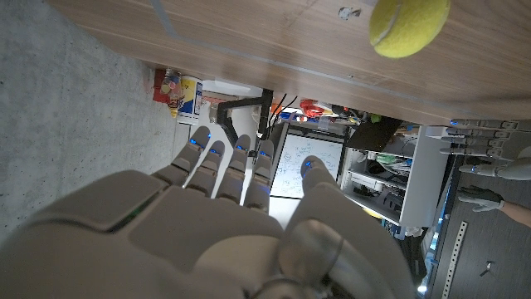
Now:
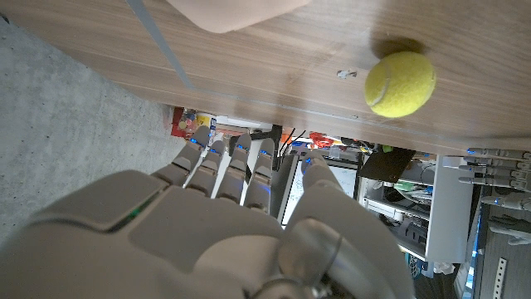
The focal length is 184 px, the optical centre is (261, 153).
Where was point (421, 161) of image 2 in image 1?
[404, 135]
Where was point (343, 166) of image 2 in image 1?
[330, 140]
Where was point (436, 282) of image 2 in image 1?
[406, 244]
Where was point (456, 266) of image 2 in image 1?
[424, 229]
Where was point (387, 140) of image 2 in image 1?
[377, 107]
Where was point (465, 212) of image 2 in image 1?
[437, 182]
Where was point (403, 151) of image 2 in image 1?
[390, 121]
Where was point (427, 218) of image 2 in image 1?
[404, 188]
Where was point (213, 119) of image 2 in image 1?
[199, 83]
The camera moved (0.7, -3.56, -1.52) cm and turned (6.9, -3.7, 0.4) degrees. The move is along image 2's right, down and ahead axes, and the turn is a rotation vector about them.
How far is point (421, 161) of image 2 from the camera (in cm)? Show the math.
In image 1: (404, 135)
Lens distortion: small
Corrected for the turn = (404, 135) rotated by (-6.9, 3.7, -0.4) degrees = (423, 156)
Disparity in y = 156 - 161 = -5 px, too small to triangulate
Depth by eye ≈ 193.6 cm
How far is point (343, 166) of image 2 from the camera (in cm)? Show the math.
In image 1: (330, 140)
Lens distortion: small
Corrected for the turn = (330, 140) rotated by (-6.9, 3.7, -0.4) degrees = (344, 162)
Disparity in y = 162 - 166 = -4 px, too small to triangulate
Depth by eye ≈ 244.6 cm
